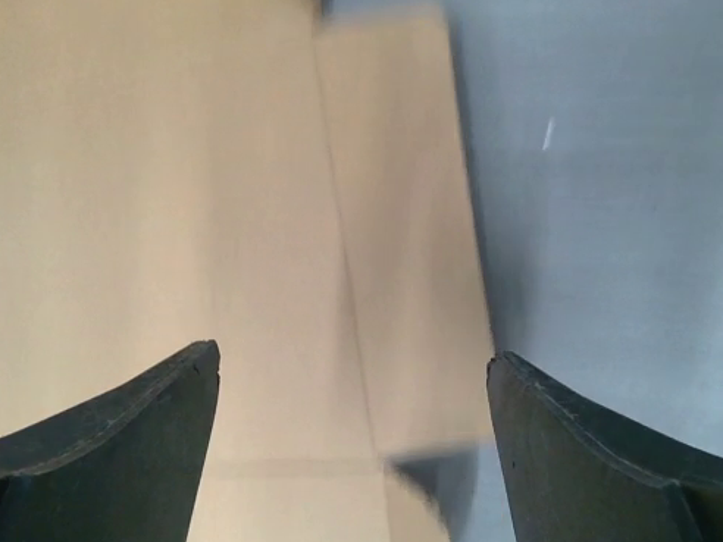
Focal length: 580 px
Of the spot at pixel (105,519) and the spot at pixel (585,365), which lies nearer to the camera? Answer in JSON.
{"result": "spot at pixel (105,519)"}
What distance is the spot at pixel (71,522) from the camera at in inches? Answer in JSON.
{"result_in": 2.9}
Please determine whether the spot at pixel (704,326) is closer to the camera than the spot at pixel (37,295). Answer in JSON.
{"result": true}
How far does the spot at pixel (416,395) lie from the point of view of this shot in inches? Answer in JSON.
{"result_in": 9.2}
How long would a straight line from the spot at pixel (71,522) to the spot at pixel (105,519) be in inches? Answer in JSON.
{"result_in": 0.4}
